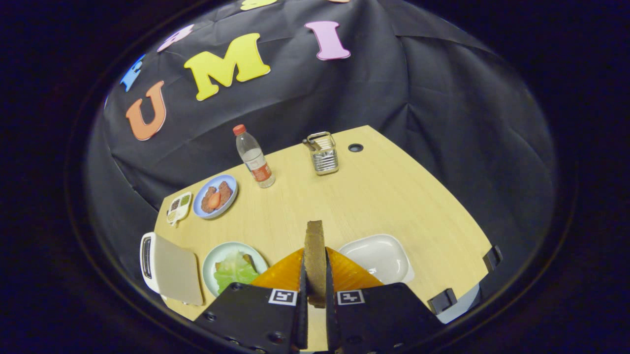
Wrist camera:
(1) Is the surface at (358, 255) or is the surface at (351, 170) the farther one from the camera?
Solution: the surface at (351, 170)
(2) Is the surface at (278, 124) or is the surface at (435, 228) the farther one from the camera?
Solution: the surface at (278, 124)
(3) Is the surface at (362, 204) or is the surface at (254, 94) the farther one from the camera?
Solution: the surface at (254, 94)
(4) distance from the surface at (362, 204) to the surface at (435, 228) in centimetres?
Solution: about 19.7 cm
(5) What's the depth to the surface at (236, 220) in centimetres?
Solution: about 39.7 cm
(6) Judging from the image, how far is the surface at (254, 94) from the surface at (236, 220) in centimetres?
Solution: about 58.3 cm
(7) Straight-line distance, the surface at (358, 255) to the surface at (278, 124) in centimetres?
Solution: about 67.7 cm
